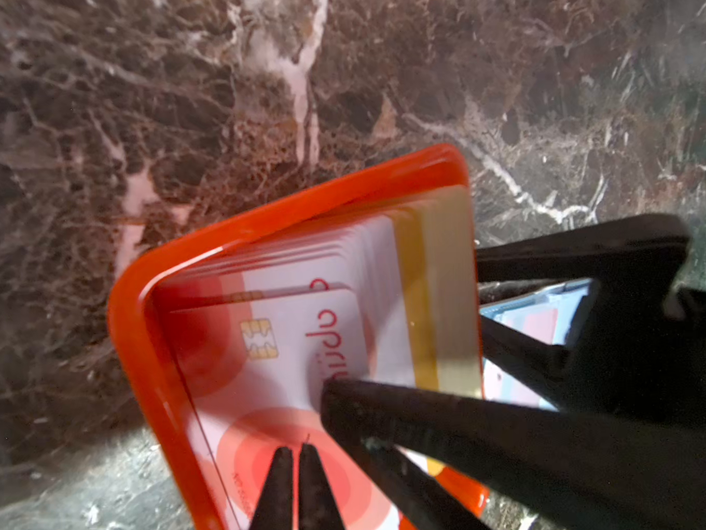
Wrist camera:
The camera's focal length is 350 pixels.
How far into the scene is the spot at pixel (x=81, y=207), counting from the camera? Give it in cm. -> 7.7
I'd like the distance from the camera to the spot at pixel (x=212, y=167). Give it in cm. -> 9.6
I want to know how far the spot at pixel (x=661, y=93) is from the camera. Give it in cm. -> 31.0
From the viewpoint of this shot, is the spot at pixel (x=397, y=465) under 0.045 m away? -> no
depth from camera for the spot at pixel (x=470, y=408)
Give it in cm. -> 7.2
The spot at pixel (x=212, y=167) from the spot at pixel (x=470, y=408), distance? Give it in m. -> 0.085
